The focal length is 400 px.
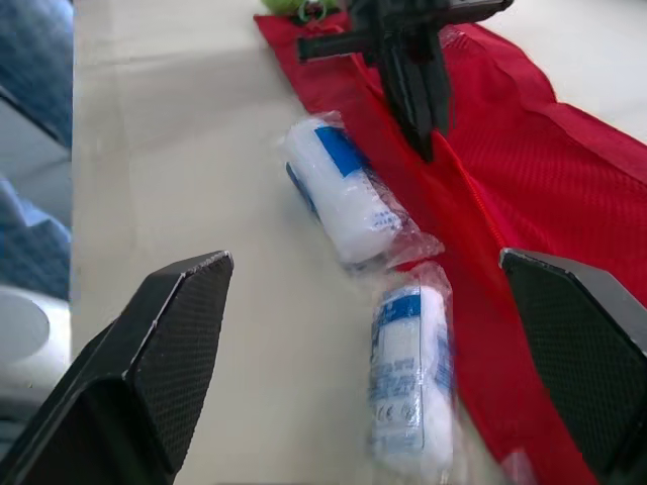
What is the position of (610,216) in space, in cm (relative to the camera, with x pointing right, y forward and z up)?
(14.9, 20.0, 1.3)

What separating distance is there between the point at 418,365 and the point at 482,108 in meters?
0.195

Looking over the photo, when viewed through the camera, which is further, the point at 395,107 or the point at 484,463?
the point at 395,107

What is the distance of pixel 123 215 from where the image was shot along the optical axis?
0.698ft

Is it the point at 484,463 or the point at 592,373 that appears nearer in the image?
the point at 592,373

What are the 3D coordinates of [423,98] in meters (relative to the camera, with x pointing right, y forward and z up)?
(0.057, 0.220, 0.080)

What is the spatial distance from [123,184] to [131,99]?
8.5cm

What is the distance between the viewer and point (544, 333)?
0.267 feet

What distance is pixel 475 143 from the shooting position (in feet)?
0.790

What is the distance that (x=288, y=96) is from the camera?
0.920 ft

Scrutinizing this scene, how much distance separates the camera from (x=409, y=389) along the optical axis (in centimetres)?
13.7

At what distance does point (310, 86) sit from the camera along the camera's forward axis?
284 mm

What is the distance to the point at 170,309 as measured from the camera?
0.067m

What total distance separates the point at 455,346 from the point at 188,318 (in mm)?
128

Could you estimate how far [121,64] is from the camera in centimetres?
30.1

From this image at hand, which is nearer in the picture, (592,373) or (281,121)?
(592,373)

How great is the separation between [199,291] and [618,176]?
0.783 feet

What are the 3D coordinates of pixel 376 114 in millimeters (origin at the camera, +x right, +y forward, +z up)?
(35, 250, 81)

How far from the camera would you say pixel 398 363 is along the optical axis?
0.475ft

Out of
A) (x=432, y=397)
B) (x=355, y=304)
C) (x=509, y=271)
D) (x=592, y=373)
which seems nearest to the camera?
(x=592, y=373)

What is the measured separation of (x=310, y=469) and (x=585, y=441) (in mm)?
99

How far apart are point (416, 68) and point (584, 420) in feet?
0.649

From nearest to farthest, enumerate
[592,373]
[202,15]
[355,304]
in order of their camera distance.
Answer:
[592,373] → [355,304] → [202,15]
